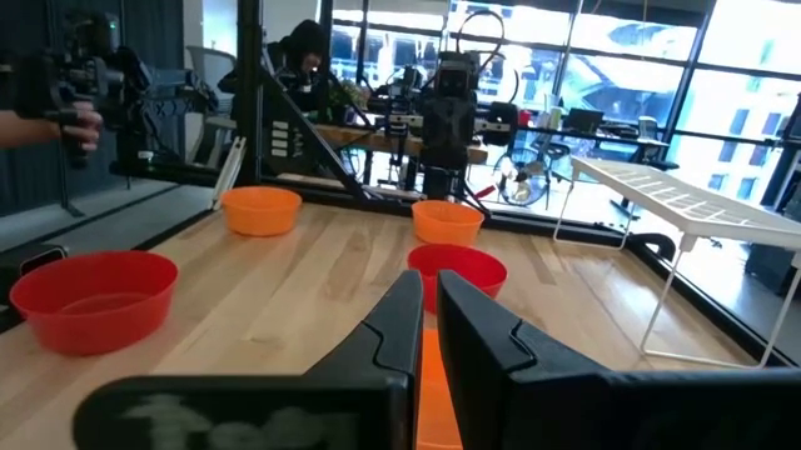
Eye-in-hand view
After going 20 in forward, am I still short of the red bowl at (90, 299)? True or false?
False.

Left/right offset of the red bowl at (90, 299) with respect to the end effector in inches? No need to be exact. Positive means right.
-12

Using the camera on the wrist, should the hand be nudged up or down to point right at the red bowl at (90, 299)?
down

